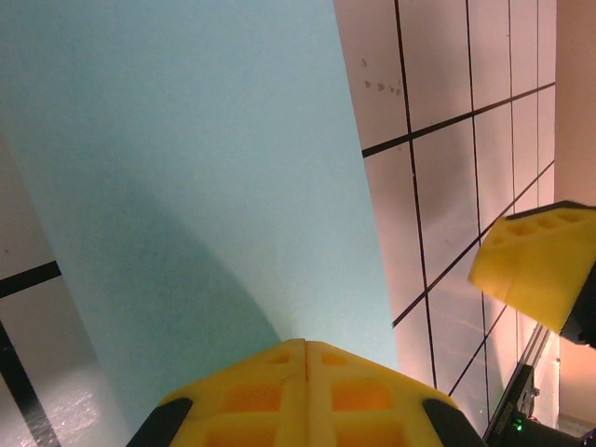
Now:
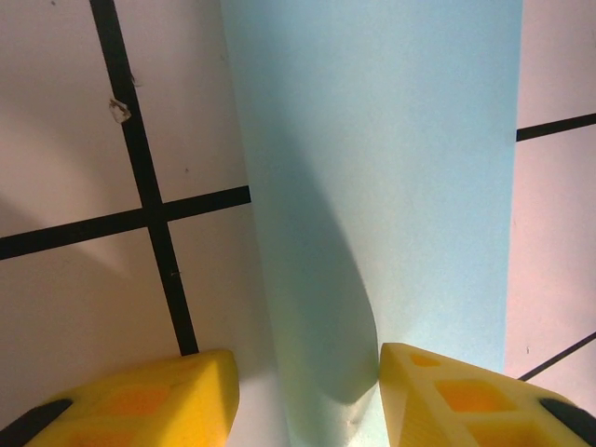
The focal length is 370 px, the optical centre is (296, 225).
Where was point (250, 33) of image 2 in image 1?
[54, 126]
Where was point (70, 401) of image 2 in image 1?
on the gripper
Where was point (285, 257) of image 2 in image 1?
[122, 308]
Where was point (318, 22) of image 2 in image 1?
[119, 110]
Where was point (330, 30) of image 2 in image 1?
[130, 115]
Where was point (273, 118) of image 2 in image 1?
[89, 193]
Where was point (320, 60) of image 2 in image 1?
[126, 139]
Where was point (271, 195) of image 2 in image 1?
[99, 257]
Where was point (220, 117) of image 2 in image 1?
[35, 200]
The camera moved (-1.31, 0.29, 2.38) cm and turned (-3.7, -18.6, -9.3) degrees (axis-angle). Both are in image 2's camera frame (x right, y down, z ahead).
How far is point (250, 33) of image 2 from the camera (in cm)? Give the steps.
Same point in image 1: (54, 126)
Lens distortion: small
Without the rotation = (54, 126) rotated by (3.7, 18.6, 9.3) degrees = (214, 90)
Parallax in y = 90 - 33 = 57 px
Pixels from centre = 90 - 225 = -135 px
Depth = (focal length * move down - pixels from centre * move ahead) / parallax = (370 * 0.29 - (-135) * 2.38) / 57 = (107.3 - (-321.3)) / 57 = 428.6 / 57 = 7.5 cm
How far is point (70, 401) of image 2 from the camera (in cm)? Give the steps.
Same point in image 1: it moves with the camera, so can't triangulate
Depth ≈ 6.4 cm
